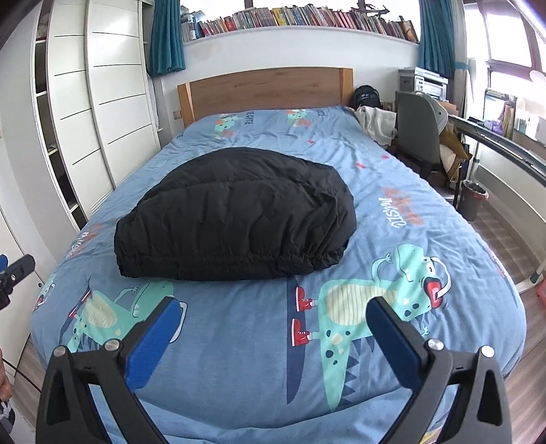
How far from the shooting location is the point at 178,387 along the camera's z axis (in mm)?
252

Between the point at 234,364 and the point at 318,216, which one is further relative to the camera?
the point at 318,216

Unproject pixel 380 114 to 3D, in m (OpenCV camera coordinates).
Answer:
(0.844, -0.861, 1.447)

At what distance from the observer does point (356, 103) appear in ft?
5.184

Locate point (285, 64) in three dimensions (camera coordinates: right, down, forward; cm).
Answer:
(10.2, -138.2, 156.1)

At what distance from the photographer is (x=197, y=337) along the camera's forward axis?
1.049 ft

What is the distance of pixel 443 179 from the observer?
164.7 centimetres

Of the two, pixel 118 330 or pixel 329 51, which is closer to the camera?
pixel 118 330

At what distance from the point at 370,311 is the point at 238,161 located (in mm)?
468

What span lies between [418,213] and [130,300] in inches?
30.36

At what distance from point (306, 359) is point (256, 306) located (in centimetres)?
12.9

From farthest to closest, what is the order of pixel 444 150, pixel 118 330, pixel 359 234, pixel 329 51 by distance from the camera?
pixel 329 51 → pixel 444 150 → pixel 359 234 → pixel 118 330

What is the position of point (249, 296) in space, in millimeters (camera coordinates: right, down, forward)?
(-42, 134, 382)

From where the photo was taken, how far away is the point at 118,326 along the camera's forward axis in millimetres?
329

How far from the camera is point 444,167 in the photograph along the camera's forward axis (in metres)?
1.113

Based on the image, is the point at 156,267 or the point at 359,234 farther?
the point at 359,234

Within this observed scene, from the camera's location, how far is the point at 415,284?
13.72 inches

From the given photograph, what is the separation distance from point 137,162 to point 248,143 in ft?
3.200

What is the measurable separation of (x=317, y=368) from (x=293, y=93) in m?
1.941

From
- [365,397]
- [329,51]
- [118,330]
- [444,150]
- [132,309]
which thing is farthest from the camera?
[329,51]

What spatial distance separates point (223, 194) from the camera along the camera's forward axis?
408 mm

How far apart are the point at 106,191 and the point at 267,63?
1.636 metres

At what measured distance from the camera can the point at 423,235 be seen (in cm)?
45.5
